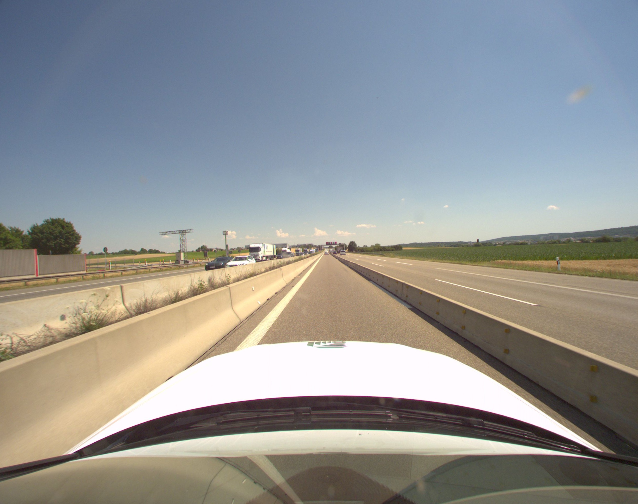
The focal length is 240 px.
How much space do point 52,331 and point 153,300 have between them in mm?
2208

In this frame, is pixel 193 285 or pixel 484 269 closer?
pixel 193 285

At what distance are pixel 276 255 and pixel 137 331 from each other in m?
65.8

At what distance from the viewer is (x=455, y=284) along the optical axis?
1067 centimetres

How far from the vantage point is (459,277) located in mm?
13615

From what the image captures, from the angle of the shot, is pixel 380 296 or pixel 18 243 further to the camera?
pixel 18 243

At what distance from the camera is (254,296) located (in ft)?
21.9

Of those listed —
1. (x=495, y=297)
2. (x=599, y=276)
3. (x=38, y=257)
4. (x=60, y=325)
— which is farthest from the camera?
(x=38, y=257)

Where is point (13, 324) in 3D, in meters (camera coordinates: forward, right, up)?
(3.84, -4.99, -1.18)

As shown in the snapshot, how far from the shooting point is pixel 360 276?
14.4 metres

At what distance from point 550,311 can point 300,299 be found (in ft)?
21.7

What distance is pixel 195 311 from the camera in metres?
3.78

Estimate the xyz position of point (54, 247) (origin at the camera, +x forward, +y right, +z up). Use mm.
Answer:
(47026, -52967, 592)

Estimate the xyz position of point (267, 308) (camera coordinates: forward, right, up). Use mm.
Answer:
(6411, -1507, -1547)

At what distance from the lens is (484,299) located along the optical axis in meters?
7.29

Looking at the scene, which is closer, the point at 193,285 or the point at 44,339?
the point at 44,339

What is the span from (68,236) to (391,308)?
67.5 metres

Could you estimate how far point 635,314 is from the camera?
5.58 metres

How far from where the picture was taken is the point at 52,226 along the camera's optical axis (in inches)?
1883

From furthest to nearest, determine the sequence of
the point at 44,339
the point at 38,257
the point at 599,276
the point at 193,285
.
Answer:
the point at 38,257
the point at 599,276
the point at 193,285
the point at 44,339

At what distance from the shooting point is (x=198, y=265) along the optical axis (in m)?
41.0

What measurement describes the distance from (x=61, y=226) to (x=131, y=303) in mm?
63885

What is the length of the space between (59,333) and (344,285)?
856cm
